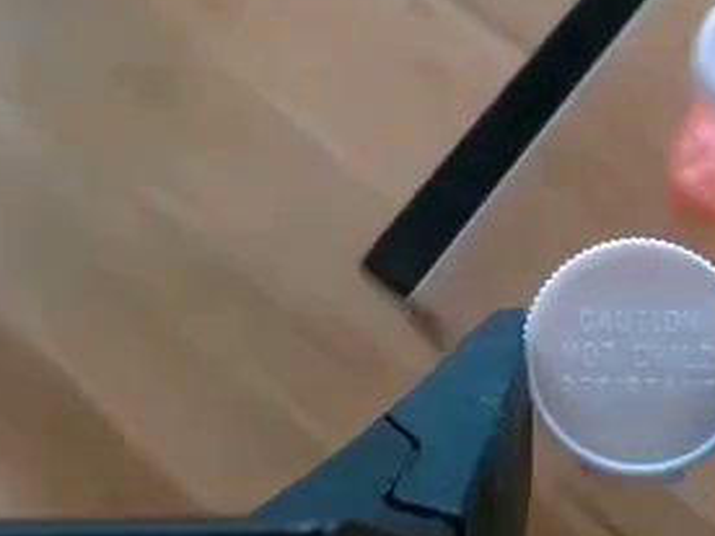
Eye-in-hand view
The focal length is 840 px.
Which is closest to the camera between the spot at x=524, y=418 and the spot at x=167, y=97?

The spot at x=524, y=418

What's the distance from my viewpoint to the spot at x=332, y=340? Report lengths in cm.

35 centimeters

Say which is nearer to the lens: the spot at x=314, y=498 or the spot at x=330, y=9.

The spot at x=314, y=498

Estimate depth: the spot at x=213, y=37. Report lengths in cm.

39 centimeters

